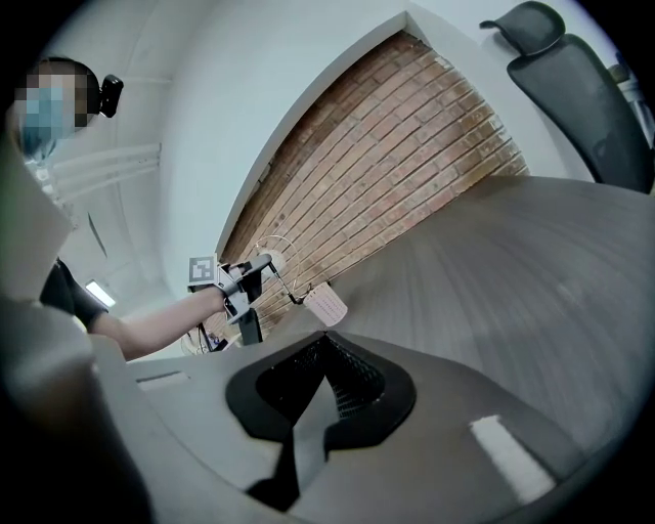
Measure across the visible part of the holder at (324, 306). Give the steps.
Actual span ≈ 8.1 cm
Opposite edges: (315, 316), (336, 295)
Apparent span = sqrt((336 - 315)^2 + (316 - 295)^2) = 30 px
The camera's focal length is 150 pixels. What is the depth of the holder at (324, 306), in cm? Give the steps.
Depth = focal length * actual span / apparent span = 150 * 8.1 / 30 = 40.5 cm
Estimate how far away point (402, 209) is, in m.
0.57
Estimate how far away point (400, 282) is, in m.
0.35
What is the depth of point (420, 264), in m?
0.35
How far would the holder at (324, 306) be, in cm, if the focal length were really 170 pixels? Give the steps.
Depth = focal length * actual span / apparent span = 170 * 8.1 / 30 = 45.9 cm
